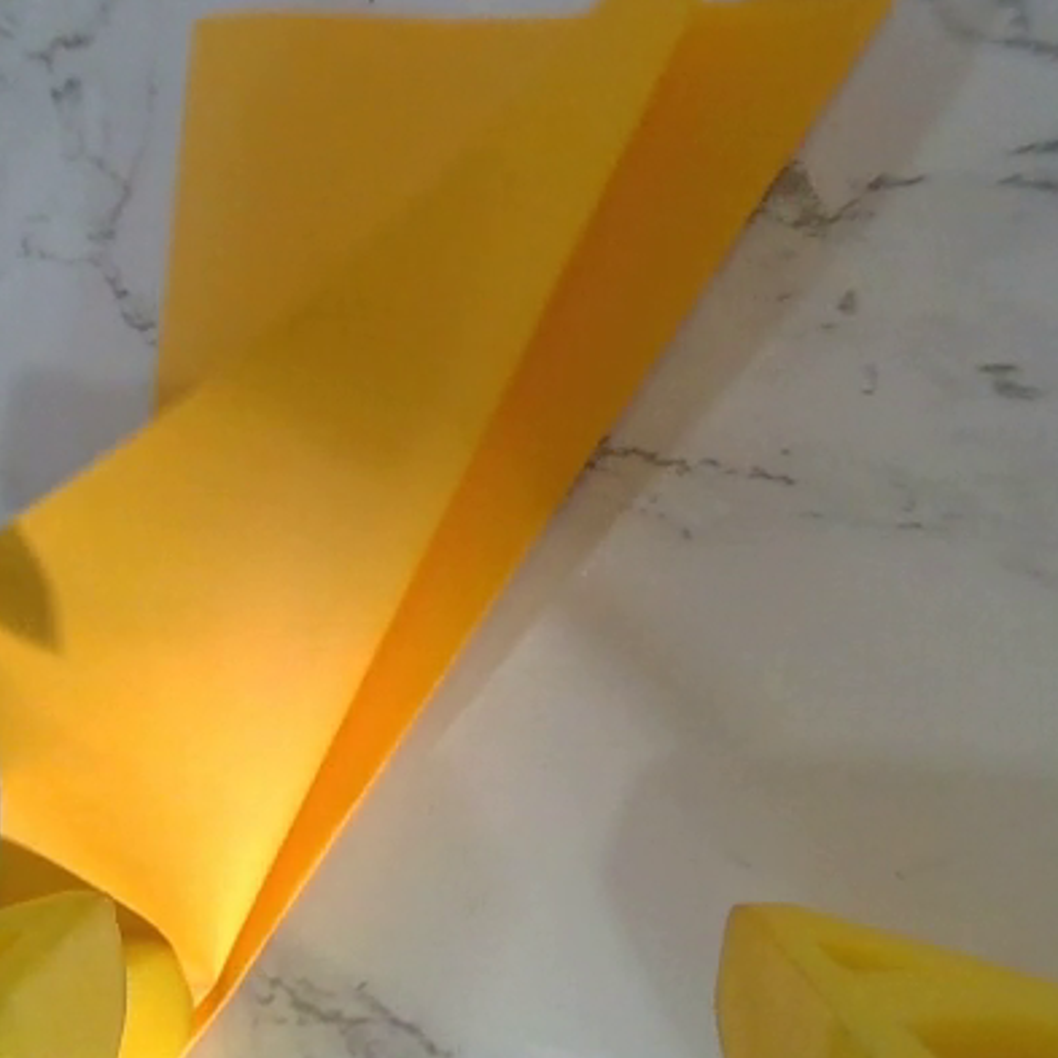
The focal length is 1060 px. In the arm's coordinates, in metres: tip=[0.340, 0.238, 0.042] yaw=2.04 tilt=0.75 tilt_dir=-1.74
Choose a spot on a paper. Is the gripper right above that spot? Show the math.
Paper: at (598, 133)
Going straight down, the gripper lands at: (579, 872)
Error right in the picture ≈ 0.007 m
Error up in the picture ≈ 0.076 m
Picture right, in the arm's axes = (cos(yaw), sin(yaw)) = (cos(2.04), sin(2.04)) = (-0.452, 0.892)
Picture up, in the arm's axes = (-sin(yaw), cos(yaw)) = (-0.892, -0.452)
Move = error right · picture right + error up · picture up = 0.007 · (-0.452, 0.892) + 0.076 · (-0.892, -0.452) = (-0.071, -0.028) m
Goal = tip + move = (0.340, 0.238) + (-0.071, -0.028) = (0.269, 0.210) m
Length of the move = √((-0.071)² + (-0.028)²) = 0.076 m
Lined up (within 0.02 m)? 0.076 ≥ 0.02, so no
